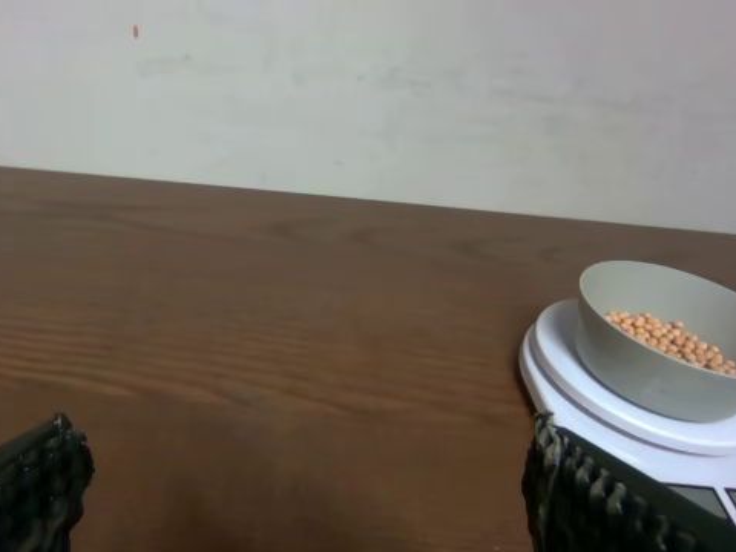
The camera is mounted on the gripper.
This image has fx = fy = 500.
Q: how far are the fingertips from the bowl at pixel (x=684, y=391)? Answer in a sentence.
The bowl at pixel (x=684, y=391) lies roughly 26.0 centimeters from the fingertips.
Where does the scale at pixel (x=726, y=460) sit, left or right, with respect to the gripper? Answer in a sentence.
To line up with the scale at pixel (x=726, y=460), the gripper must shift right.
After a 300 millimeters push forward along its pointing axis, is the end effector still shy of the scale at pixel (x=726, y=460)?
no
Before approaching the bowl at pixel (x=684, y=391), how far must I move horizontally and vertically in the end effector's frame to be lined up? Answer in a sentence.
The alignment correction needed for the bowl at pixel (x=684, y=391) in the tool frame is 19.8 centimeters right and 9.8 centimeters down.
